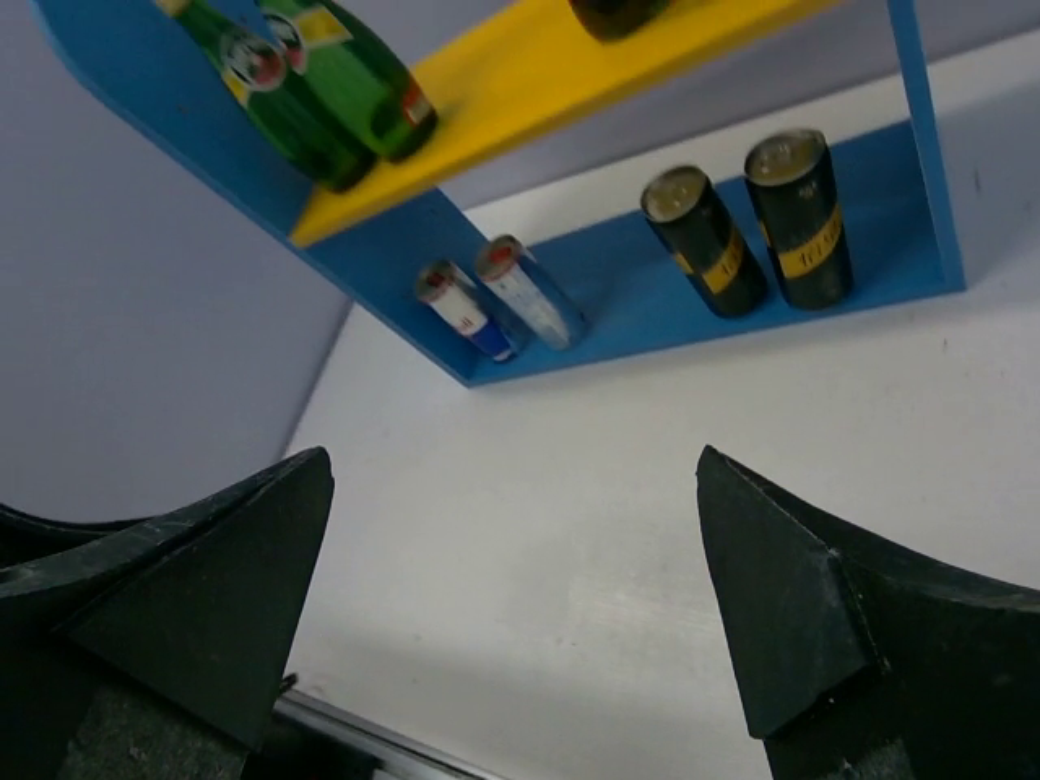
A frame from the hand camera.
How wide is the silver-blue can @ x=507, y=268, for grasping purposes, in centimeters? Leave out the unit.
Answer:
5
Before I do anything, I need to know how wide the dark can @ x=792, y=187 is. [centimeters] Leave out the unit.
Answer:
6
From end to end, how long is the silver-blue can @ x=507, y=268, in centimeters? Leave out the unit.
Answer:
14
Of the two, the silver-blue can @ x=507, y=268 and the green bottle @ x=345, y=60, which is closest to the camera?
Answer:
green bottle
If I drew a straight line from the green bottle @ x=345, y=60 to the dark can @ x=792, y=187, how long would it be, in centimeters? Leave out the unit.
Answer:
33
